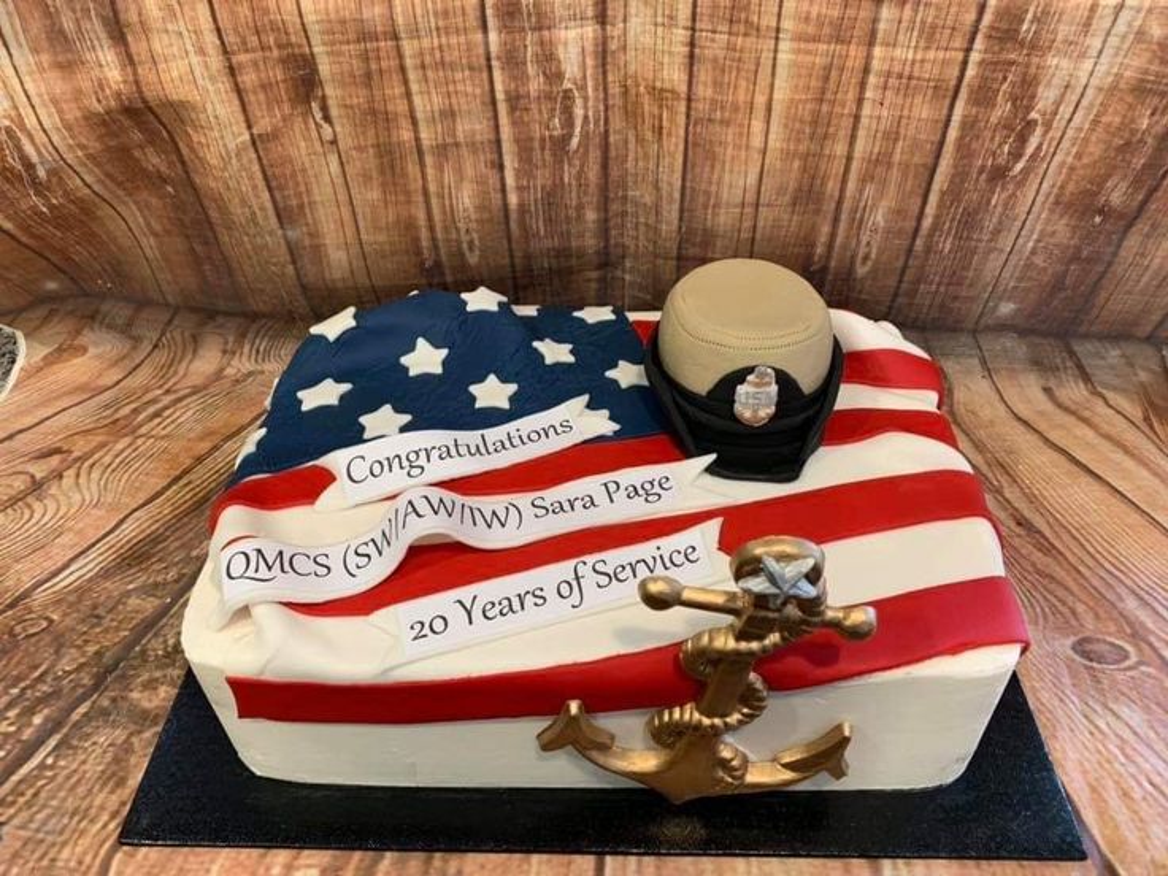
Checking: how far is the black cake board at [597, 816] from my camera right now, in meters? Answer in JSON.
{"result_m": 0.634}

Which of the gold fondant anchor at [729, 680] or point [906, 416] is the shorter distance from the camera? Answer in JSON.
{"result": "gold fondant anchor at [729, 680]"}

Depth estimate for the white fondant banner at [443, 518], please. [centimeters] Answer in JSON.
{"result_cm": 63.5}

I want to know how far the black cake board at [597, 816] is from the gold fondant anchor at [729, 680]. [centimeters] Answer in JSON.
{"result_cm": 11.6}

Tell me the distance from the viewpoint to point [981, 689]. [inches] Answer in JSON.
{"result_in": 23.6}

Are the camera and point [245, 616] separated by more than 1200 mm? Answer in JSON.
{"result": false}

